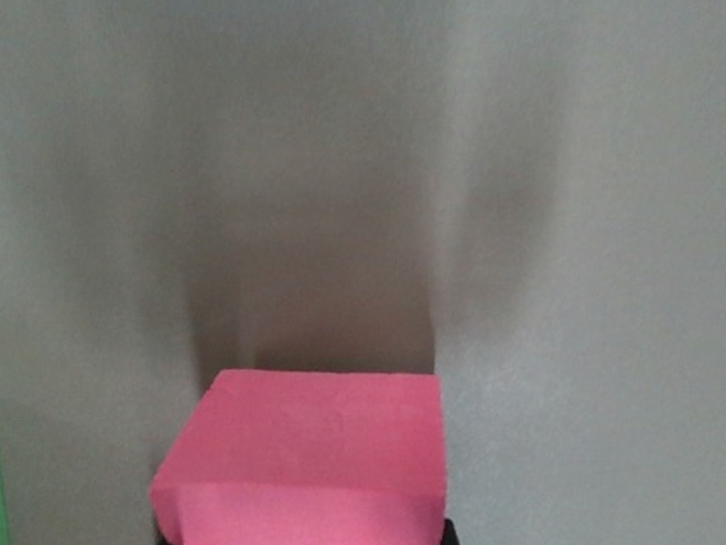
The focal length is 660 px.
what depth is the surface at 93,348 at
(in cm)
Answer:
About 19.0 centimeters.
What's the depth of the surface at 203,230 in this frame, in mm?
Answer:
About 180 millimeters from the camera.
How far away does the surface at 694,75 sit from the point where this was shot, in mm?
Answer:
The camera is 166 millimeters from the surface at 694,75.
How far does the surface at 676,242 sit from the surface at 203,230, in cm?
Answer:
Straight line: 12.8 centimeters.
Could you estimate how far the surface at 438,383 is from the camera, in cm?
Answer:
The surface at 438,383 sits about 17.6 centimeters away.
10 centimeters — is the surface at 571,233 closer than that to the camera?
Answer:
nope
